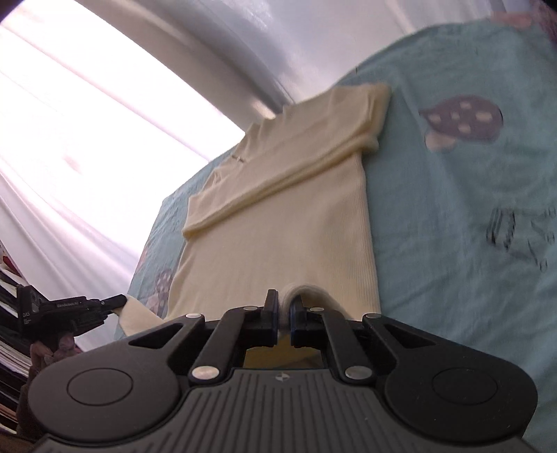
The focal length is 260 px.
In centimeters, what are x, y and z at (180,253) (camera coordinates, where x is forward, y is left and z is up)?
(52.9, 22.5, -3.1)

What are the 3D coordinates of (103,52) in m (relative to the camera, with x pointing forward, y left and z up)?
(0.396, 0.446, 0.459)

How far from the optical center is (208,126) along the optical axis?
0.64 metres

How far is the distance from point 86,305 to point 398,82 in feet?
1.93

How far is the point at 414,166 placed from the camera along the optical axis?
0.719 ft

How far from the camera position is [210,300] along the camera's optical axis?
0.34 metres

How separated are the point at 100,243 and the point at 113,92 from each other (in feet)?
2.01

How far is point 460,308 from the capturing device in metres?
0.14

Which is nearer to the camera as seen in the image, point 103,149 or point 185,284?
point 185,284

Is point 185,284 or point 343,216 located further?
point 185,284

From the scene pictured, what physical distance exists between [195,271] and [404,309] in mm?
344

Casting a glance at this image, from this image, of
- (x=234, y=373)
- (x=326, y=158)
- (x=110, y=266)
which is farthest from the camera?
(x=110, y=266)

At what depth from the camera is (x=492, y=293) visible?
12.4 cm

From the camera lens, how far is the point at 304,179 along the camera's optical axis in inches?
12.73

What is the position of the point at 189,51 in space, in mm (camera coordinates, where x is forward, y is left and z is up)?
(438, 209, 412)

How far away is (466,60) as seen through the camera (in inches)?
8.62

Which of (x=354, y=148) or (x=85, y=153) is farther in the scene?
(x=85, y=153)

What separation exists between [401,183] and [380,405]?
217 millimetres

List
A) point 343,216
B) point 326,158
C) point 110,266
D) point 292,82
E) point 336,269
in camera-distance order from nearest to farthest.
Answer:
point 336,269, point 343,216, point 326,158, point 292,82, point 110,266

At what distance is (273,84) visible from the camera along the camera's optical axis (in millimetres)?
536

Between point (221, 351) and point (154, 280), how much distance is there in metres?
0.60

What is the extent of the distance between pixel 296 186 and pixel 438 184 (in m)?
0.18

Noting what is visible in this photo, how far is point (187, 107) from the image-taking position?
0.58 m
